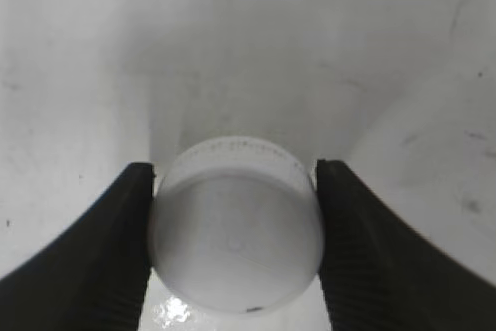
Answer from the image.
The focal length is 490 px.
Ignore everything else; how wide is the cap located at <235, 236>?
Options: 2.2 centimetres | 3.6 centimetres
3.6 centimetres
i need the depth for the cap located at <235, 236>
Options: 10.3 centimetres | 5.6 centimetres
10.3 centimetres
